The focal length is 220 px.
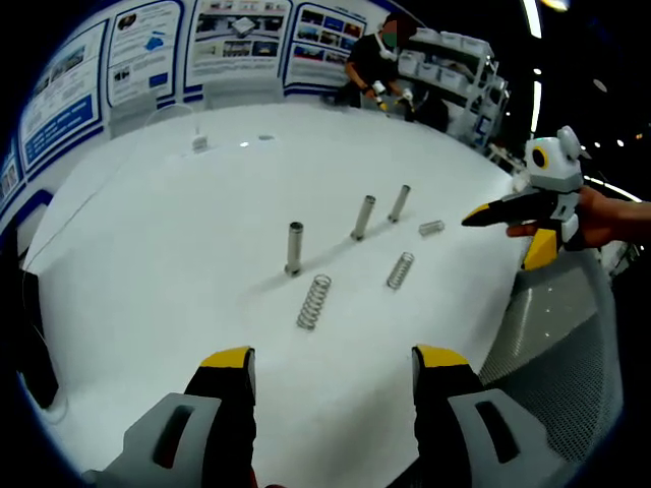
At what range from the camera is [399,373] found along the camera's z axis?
15.5 cm

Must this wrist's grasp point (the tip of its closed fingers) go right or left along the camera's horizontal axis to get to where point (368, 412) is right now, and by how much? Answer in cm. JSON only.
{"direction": "right", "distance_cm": 2.7}

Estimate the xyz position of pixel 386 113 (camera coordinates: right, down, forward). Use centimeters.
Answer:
(42.4, -101.9, 134.9)

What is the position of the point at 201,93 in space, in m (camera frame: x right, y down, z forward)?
(-1.158, -1.418, 1.313)

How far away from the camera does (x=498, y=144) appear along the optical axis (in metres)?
3.79

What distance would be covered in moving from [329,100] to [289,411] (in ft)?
3.89

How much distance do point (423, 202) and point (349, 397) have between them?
1.144 ft

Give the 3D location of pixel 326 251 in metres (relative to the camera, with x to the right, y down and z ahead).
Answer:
(-0.004, 0.003, 0.240)

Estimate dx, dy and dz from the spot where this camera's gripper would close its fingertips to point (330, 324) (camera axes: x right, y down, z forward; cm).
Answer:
(-0.3, 0.7, 6.3)

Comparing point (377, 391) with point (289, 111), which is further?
point (289, 111)

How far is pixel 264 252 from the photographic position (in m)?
0.22

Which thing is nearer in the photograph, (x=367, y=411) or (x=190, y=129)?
(x=367, y=411)

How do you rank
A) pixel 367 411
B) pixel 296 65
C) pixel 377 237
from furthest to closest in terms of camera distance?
pixel 296 65, pixel 377 237, pixel 367 411

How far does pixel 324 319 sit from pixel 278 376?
0.213 feet

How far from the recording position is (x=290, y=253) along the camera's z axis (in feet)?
0.61

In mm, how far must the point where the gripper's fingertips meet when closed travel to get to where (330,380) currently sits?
52

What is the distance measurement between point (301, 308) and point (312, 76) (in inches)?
101.84

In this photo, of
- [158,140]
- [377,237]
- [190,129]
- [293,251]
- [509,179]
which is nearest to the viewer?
[293,251]

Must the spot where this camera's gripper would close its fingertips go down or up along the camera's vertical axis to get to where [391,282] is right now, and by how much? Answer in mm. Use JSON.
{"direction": "up", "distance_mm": 24}

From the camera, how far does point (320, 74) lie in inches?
73.48

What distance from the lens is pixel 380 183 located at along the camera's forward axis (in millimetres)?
390

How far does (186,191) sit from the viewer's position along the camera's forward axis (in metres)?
0.27

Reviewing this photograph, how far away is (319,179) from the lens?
13.95 inches

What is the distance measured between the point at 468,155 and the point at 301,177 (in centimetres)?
118.6

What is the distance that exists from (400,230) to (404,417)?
23.7 cm

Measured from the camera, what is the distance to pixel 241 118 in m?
0.62

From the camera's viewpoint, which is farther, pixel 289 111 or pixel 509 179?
pixel 509 179
